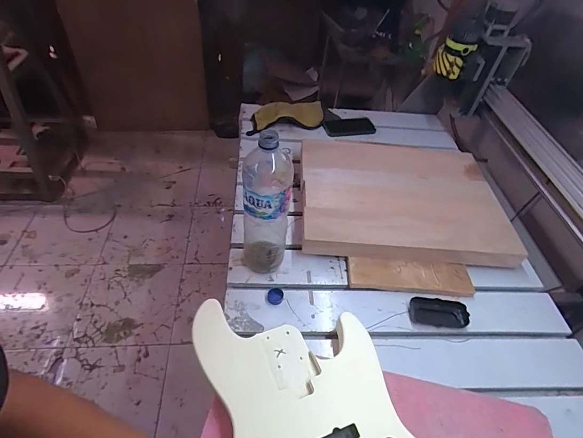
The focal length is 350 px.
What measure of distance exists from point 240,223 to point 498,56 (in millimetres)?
779

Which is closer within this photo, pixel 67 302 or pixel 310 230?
pixel 310 230

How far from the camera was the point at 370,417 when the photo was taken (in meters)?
0.52

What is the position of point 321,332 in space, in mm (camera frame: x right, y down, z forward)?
(57, 214, 656)

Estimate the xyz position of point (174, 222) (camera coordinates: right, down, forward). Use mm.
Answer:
(-612, 18, 1829)

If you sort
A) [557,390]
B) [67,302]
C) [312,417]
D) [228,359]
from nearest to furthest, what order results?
[312,417] → [228,359] → [557,390] → [67,302]

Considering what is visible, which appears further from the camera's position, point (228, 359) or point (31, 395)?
point (228, 359)

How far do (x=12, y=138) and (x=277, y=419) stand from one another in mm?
2191

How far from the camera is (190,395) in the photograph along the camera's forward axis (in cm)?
128.2

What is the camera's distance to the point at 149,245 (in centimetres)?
169.8

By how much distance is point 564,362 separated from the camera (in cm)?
65.5

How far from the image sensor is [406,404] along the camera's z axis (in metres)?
0.57

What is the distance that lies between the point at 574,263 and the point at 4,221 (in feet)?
7.44

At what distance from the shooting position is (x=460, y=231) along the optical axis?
2.524 feet

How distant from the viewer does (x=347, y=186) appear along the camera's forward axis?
0.84m

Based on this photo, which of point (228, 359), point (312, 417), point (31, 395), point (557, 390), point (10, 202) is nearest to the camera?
point (31, 395)

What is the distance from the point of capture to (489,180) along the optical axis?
3.904 ft

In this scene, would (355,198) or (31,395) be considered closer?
(31,395)

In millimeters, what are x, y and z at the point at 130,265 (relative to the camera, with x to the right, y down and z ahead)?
(-751, 215, 1626)

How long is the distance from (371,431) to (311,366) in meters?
0.12

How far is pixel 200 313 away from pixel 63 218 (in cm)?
153.5

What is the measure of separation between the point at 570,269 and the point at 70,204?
205.7 centimetres

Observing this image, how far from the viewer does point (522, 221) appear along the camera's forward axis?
1.04 metres
